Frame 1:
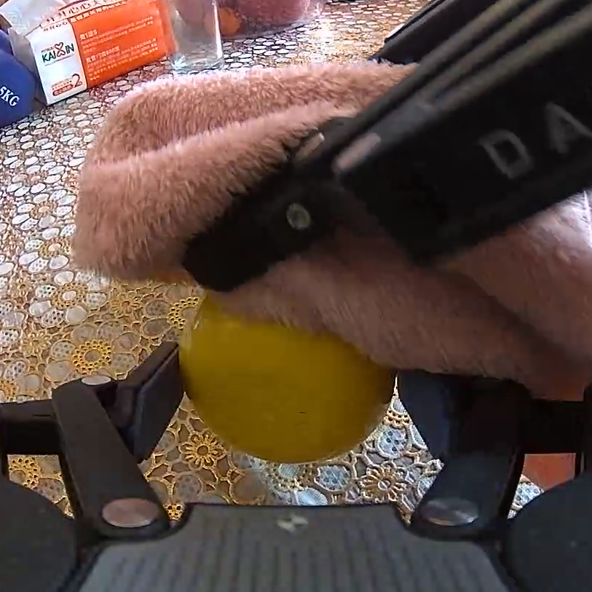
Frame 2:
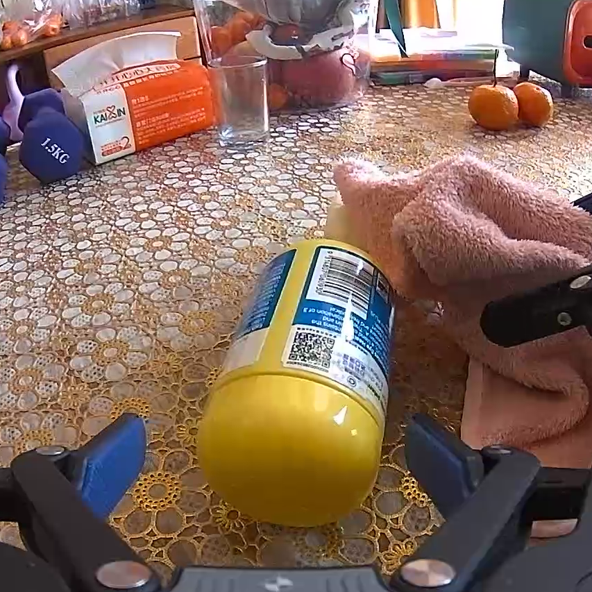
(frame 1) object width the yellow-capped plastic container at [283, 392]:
50 millimeters
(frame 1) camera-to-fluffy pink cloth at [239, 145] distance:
102 millimeters
